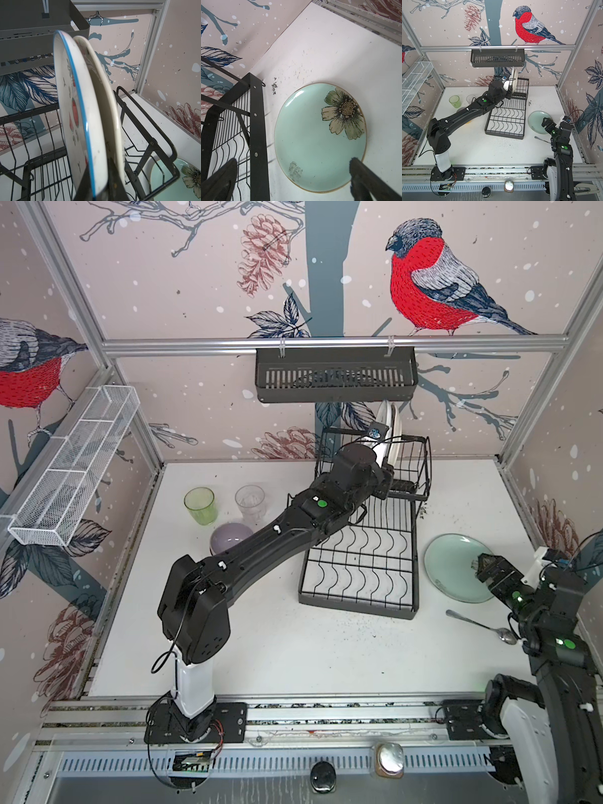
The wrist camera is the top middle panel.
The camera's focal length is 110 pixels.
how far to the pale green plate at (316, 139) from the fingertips 0.147 meters
